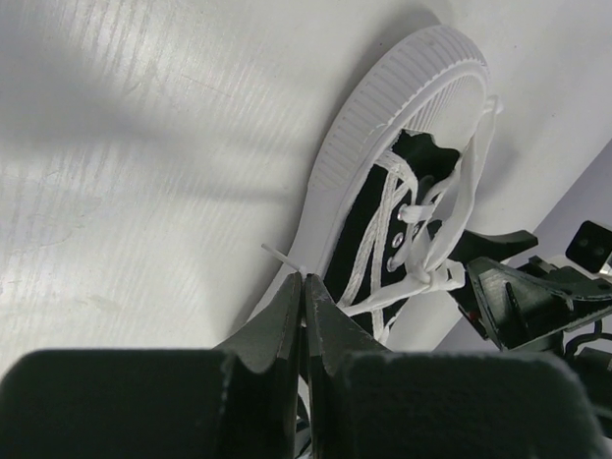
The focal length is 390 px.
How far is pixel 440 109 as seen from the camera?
0.582 ft

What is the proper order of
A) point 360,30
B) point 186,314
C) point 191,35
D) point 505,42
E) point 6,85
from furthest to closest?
point 505,42
point 186,314
point 360,30
point 191,35
point 6,85

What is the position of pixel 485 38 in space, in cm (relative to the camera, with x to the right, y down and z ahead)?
(10.9, -11.5, 23.3)

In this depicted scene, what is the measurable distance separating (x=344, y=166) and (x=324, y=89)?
0.120ft

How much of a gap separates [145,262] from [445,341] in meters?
0.79

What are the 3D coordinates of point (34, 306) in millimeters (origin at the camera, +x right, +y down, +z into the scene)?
(-110, 31, 154)

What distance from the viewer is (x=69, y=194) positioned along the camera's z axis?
13.5 centimetres

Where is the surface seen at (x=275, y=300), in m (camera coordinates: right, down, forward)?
(-0.009, 0.021, 0.113)

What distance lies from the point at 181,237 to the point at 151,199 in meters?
0.03

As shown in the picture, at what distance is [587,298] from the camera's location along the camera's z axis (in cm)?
29.0

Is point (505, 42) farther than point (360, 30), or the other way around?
point (505, 42)

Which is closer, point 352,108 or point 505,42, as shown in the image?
point 352,108

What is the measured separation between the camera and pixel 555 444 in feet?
0.09

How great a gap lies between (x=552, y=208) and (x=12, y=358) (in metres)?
0.84

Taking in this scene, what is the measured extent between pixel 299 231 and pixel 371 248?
0.160 feet

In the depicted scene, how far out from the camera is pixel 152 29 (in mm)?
120

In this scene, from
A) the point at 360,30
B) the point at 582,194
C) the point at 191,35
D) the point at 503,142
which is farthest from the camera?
the point at 582,194

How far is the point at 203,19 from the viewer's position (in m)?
0.13

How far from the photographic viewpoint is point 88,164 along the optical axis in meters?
0.13

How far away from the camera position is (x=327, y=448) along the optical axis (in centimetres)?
5.5

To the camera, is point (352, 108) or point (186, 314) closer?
point (352, 108)

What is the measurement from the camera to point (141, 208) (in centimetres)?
15.7

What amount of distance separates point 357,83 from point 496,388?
18.0 centimetres
